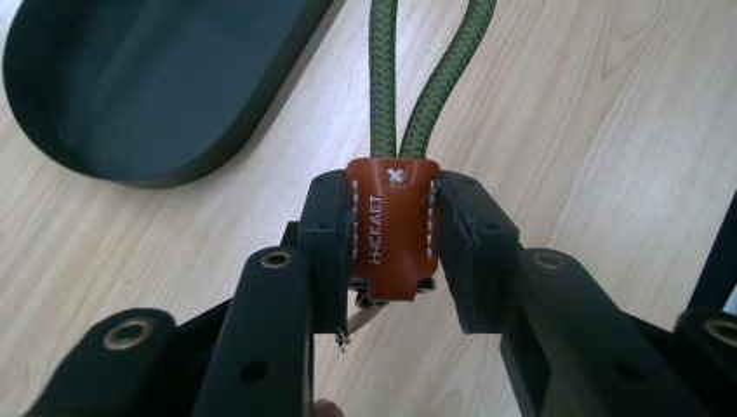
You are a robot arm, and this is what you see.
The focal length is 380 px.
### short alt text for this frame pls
Gripper jaws around a leather cord tag

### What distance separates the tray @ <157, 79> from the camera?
25 centimeters

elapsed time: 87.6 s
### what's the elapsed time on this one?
87.6 s

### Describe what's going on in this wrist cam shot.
A black two-jaw gripper is positioned around a brown leather piece with white stitching, which has a green braided cord running up out of frame. Below is a light wood-grain surface, with a dark round-ended tray at the upper left.

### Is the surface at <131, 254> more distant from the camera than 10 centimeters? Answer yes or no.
yes

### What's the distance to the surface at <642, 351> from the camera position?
5 centimeters

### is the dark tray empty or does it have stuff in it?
The part of the tray in view looks empty.

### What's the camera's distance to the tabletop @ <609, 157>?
24 centimeters

